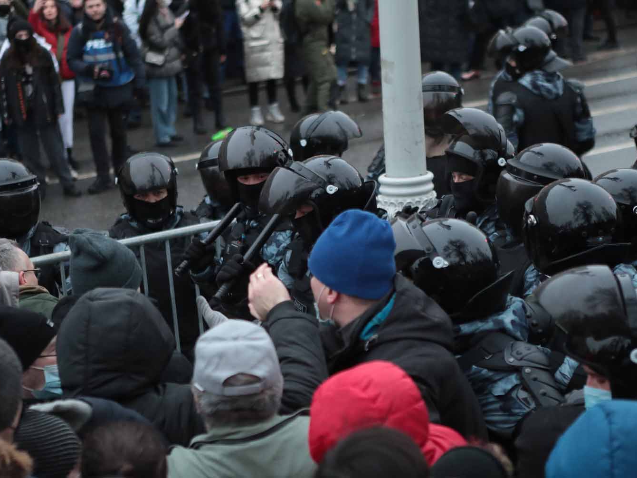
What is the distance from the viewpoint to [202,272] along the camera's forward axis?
5.52 metres

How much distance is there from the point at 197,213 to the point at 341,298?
3.26 m

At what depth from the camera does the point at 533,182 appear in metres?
5.16

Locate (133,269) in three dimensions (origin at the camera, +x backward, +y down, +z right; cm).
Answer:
(-440, 12, -76)

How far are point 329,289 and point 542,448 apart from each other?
0.87 m

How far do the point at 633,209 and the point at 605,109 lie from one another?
9.11 metres

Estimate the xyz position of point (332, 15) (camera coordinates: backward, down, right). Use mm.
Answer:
(-13323, -2758, 170)

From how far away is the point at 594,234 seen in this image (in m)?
4.42

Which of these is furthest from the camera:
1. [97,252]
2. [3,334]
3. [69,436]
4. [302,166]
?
[302,166]

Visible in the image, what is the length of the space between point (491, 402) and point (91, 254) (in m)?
1.70

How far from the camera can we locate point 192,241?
5.50 m

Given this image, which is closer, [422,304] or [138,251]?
[422,304]

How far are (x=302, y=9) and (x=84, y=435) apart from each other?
10462 millimetres

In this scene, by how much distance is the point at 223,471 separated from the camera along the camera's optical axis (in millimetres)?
2888

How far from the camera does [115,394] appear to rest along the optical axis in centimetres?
326

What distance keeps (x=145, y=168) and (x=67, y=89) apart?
6.30 meters

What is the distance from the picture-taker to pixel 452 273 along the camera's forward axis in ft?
12.9

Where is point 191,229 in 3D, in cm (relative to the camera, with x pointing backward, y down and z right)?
(-562, -5, -66)

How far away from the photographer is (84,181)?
37.8ft

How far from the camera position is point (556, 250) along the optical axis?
4437 millimetres

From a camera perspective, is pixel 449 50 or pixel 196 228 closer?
pixel 196 228

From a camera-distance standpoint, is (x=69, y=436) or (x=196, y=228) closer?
(x=69, y=436)

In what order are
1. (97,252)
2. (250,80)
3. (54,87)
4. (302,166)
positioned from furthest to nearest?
(250,80) > (54,87) > (302,166) > (97,252)
